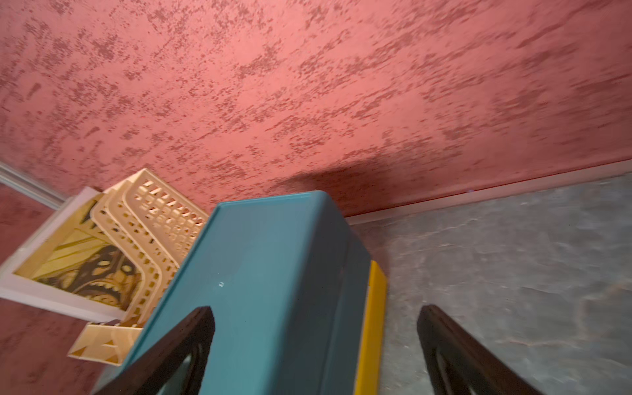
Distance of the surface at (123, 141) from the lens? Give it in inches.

17.5 inches.

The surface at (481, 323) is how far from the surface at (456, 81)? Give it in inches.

11.2 inches.

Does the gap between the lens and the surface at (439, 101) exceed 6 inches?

Yes.

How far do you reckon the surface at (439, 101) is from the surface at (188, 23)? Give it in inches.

13.2 inches.

